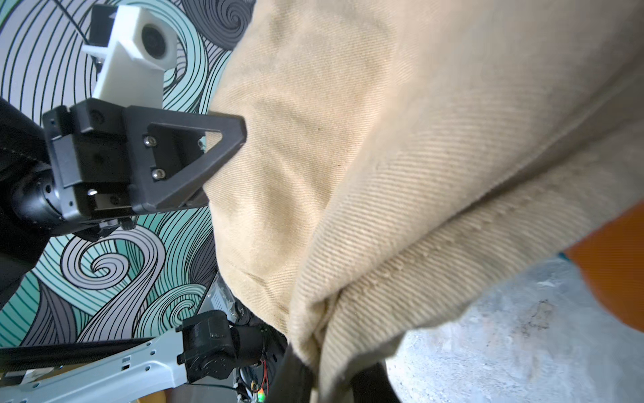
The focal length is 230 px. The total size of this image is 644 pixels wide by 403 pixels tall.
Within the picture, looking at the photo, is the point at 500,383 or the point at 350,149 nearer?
the point at 350,149

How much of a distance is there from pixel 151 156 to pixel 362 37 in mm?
154

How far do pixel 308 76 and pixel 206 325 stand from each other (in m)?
0.405

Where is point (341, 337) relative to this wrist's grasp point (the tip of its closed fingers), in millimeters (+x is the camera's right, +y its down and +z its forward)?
(4, -13, -29)

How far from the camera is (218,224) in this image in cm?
16.2

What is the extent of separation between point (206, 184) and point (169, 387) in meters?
0.345

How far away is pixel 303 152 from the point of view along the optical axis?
5.44 inches

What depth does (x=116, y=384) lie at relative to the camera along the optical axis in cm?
30.1

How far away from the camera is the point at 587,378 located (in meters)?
0.194

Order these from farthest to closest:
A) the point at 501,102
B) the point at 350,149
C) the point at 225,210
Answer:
the point at 225,210, the point at 350,149, the point at 501,102

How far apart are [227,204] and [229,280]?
2.16 inches

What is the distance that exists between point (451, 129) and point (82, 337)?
0.871 m

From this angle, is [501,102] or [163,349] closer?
[501,102]

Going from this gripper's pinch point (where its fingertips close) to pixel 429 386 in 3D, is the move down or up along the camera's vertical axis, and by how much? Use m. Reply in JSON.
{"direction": "down", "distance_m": 0.151}

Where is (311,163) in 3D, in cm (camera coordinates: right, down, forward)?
(-0.8, -2.1, 13.8)

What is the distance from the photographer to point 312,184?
0.138 m

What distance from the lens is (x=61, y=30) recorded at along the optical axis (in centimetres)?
39.5

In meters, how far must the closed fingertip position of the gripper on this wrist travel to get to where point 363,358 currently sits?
0.034

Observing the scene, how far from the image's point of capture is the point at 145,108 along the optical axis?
0.513ft

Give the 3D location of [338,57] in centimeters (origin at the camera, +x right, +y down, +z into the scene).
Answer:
(0.8, -7.6, 13.0)

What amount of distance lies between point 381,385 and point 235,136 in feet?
0.458

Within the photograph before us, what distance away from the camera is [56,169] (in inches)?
5.46

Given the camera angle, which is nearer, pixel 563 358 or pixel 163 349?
pixel 563 358

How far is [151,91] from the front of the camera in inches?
7.30

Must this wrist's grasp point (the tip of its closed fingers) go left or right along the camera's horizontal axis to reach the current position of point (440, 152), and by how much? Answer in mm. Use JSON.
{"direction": "right", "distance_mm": 31}

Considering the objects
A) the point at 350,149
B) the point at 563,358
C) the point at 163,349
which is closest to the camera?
the point at 350,149

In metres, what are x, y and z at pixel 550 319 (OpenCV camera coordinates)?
(0.217, 0.107, 0.216)
